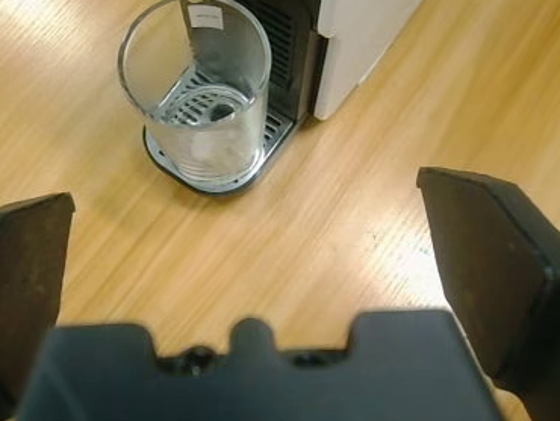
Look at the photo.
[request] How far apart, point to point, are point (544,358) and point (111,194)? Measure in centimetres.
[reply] 27.5 cm.
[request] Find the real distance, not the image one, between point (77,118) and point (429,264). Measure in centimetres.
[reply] 26.3 cm.
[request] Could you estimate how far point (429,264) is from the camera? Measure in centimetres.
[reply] 29.5 cm.
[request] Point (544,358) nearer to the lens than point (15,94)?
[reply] Yes.
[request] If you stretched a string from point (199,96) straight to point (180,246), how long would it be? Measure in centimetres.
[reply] 9.9 cm.
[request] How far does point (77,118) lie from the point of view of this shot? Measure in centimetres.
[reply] 31.8 cm.
